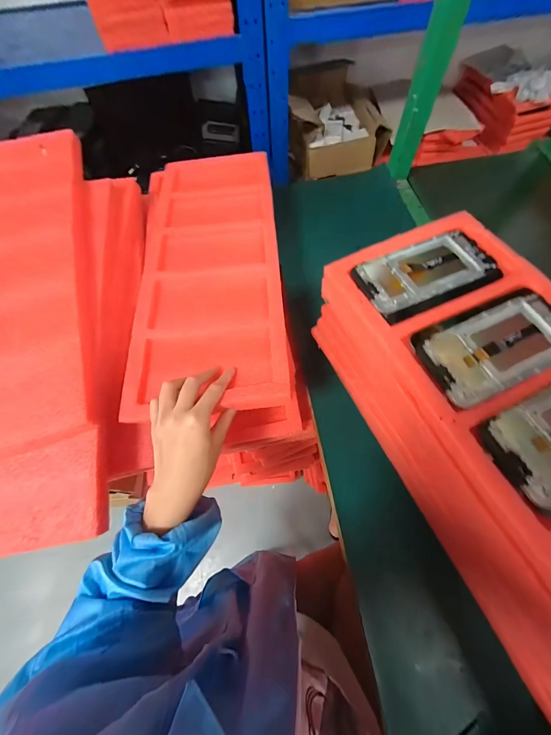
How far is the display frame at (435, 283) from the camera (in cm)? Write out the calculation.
Opposite edges: (368, 298), (481, 249)
Real size: about 14.6 cm
Apparent size = sqrt((481 - 368)^2 + (298 - 249)^2) = 123 px
Focal length: about 270 px
Depth = focal length * real size / apparent size = 270 * 14.6 / 123 = 32.0 cm
